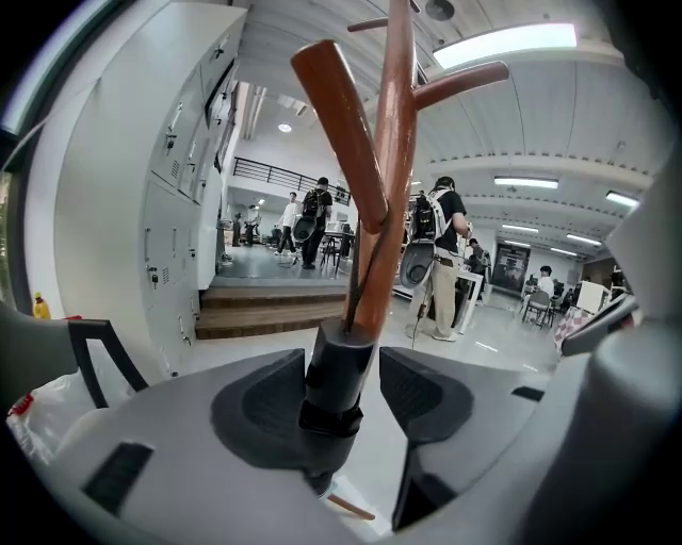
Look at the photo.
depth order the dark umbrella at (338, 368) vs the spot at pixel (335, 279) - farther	The spot at pixel (335, 279)
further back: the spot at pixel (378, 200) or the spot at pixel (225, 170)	The spot at pixel (225, 170)
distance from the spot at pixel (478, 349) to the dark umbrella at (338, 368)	2.11 meters
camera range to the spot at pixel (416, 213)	1.36 meters
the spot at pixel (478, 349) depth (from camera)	1.33 meters
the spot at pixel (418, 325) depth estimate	1.59 meters
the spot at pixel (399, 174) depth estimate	0.09 meters
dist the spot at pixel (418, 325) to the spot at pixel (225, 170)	6.69 meters
